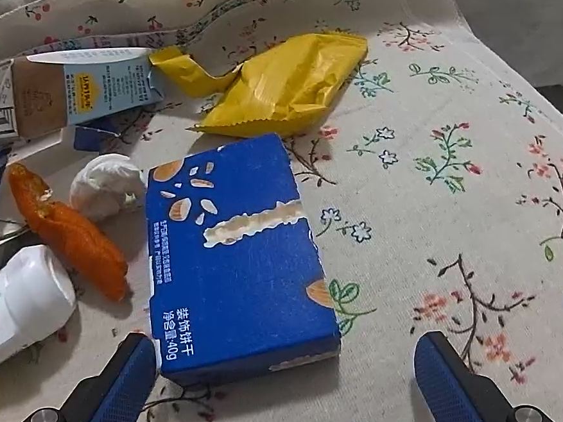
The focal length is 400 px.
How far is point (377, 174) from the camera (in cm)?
17.8
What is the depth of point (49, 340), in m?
0.145
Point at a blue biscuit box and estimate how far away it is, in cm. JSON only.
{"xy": [242, 304], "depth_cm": 12.1}
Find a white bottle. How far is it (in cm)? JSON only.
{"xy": [18, 308], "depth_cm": 12.4}
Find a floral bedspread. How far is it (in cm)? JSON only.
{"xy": [460, 209], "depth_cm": 16.1}
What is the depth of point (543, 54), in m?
0.367
